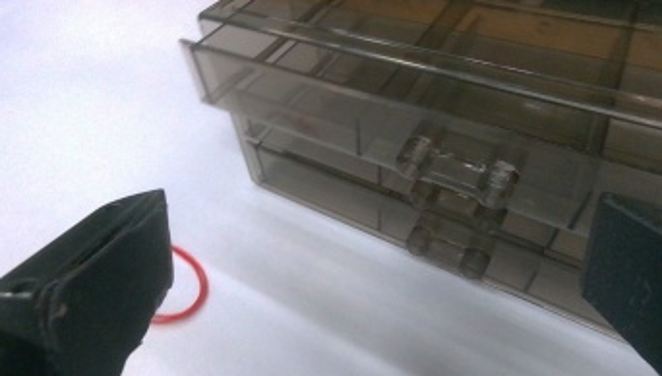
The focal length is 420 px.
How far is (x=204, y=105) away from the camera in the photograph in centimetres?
30.1

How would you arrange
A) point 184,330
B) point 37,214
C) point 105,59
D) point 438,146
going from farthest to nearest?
point 105,59 > point 37,214 > point 184,330 > point 438,146

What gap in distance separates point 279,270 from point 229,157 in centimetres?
8.9

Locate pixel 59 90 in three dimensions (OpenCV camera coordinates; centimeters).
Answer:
(-21.6, -7.8, 33.3)

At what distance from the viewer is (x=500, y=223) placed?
0.161 m

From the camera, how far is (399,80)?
0.464 ft

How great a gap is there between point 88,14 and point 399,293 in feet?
1.377

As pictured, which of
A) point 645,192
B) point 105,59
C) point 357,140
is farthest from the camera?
point 105,59

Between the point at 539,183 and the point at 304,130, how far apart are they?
0.093 meters

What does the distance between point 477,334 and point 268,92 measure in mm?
134

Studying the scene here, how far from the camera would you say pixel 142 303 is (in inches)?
3.01

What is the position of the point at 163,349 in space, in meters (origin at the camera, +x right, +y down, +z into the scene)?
(-0.075, 0.072, 0.188)

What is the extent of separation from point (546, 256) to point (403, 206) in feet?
0.195

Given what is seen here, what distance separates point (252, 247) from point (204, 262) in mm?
26

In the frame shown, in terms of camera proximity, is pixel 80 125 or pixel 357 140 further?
pixel 80 125

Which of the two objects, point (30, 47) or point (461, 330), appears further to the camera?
point (30, 47)

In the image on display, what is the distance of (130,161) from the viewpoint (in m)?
0.270

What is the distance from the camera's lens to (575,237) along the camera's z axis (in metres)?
0.146

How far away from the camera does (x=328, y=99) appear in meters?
0.162

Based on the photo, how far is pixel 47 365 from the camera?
57 millimetres

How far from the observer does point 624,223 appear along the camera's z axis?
0.251 feet

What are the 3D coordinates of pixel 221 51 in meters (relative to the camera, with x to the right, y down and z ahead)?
(-0.044, -0.055, 0.168)

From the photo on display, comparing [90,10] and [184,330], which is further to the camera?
[90,10]
